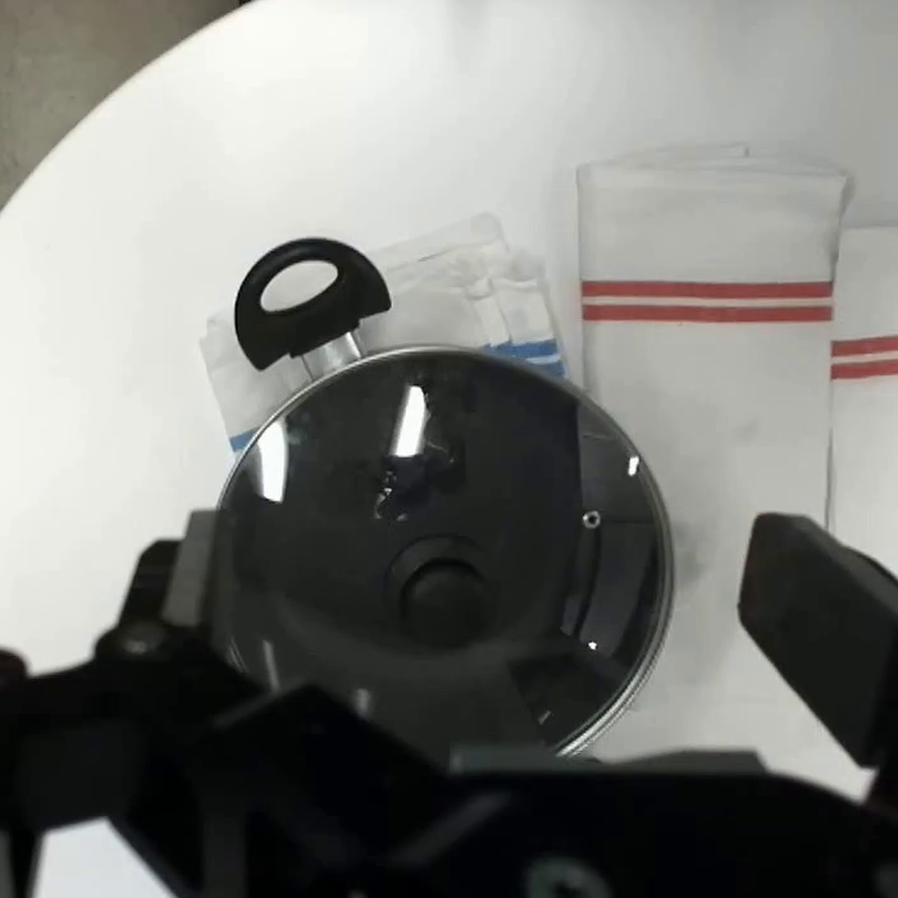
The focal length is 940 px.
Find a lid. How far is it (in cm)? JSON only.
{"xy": [440, 586], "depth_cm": 53.9}
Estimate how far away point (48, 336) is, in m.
0.631
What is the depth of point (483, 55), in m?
0.575
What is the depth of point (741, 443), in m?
0.595
